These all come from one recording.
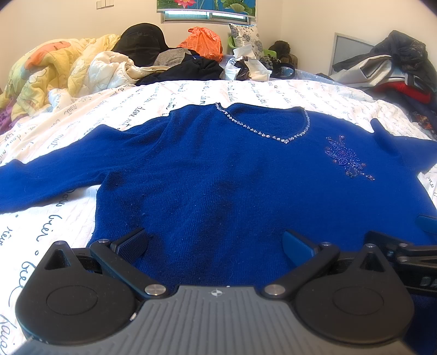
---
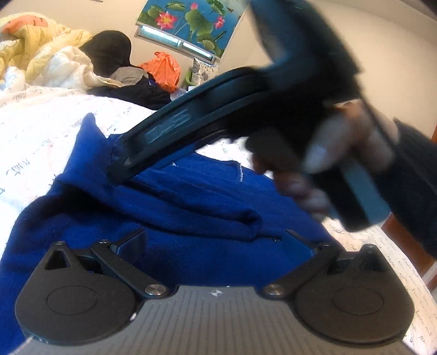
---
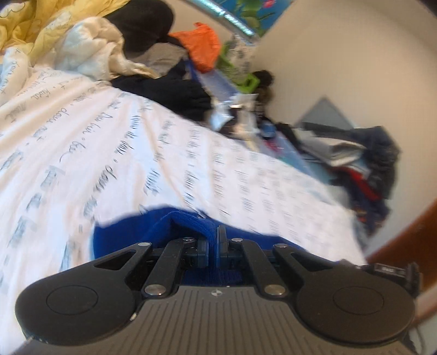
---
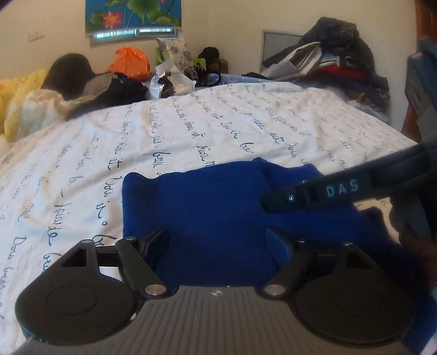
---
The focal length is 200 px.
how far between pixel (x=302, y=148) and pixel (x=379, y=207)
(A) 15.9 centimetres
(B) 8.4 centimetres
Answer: A
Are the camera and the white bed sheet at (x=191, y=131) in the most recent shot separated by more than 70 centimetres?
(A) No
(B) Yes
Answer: A
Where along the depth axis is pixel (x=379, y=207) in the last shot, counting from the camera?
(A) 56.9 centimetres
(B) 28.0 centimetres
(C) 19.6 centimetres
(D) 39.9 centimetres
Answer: C
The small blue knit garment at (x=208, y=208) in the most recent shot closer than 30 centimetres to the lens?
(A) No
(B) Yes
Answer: B
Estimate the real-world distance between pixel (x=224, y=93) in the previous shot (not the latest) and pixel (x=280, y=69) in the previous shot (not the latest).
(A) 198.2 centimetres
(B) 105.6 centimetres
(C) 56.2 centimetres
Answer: A
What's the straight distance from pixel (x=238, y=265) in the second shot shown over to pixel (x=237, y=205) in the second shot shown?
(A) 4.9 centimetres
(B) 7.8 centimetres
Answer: B
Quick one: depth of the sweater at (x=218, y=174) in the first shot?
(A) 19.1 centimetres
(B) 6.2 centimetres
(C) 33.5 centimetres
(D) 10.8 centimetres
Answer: A
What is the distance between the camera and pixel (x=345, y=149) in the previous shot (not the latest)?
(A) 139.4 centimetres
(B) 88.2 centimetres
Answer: A
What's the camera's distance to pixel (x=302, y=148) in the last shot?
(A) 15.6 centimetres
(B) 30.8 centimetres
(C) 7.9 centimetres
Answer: B
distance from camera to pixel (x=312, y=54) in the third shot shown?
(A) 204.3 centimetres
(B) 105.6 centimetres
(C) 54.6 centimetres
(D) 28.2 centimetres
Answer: A
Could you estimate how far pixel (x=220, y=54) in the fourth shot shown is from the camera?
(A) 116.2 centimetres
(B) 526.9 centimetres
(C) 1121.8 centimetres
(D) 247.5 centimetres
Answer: D
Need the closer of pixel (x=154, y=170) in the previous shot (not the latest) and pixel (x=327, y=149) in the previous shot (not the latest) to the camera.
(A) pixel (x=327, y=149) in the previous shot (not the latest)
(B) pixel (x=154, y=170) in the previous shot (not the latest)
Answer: B
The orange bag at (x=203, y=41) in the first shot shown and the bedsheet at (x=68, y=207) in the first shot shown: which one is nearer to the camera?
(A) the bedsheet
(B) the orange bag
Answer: A
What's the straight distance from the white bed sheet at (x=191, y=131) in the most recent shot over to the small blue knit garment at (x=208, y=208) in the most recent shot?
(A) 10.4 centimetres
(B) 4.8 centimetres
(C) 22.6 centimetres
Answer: C
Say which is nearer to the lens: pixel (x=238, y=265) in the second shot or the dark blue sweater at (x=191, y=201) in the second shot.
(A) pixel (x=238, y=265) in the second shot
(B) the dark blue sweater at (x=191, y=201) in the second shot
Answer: A
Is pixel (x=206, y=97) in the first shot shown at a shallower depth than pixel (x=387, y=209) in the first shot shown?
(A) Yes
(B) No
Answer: B
